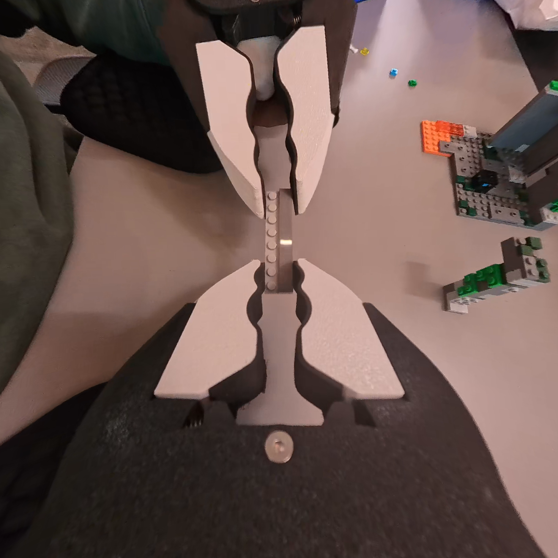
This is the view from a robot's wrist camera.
Question: what is distance of pixel x=245, y=143 to the camera
Answer: 13.3 cm from the camera.

Question: Please determine how far apart pixel x=455, y=268 and pixel x=236, y=297 are.
Answer: Estimated: 23.1 cm.

Question: If you measured straight from pixel x=245, y=143 to pixel x=552, y=534 with a ruler, what would you get?
Answer: roughly 33.3 cm

Question: Distance of pixel x=138, y=121 from the lens?
Answer: Depth: 22.8 cm.

Question: What's the range from the camera to pixel x=552, y=534?
Answer: About 16.8 cm from the camera.

